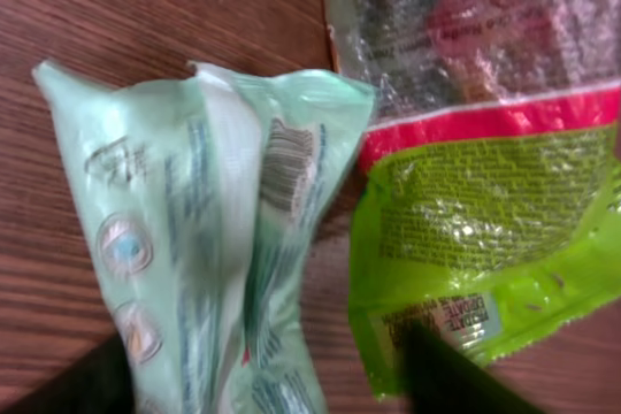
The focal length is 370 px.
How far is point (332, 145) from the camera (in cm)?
9.5
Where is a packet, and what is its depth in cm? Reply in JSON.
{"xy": [498, 237], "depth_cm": 10.6}
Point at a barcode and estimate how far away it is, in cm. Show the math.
Location: (286, 151)
Edges: (276, 208), (295, 129)
Size in the image = sqrt((295 - 276)^2 + (208 - 129)^2) = 81 px
True size ≈ 2.0 cm
Depth = focal length * true size / size in the image = 370 * 2.0 / 81 = 9.1 cm
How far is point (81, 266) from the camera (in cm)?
11.1
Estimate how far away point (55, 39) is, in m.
0.09
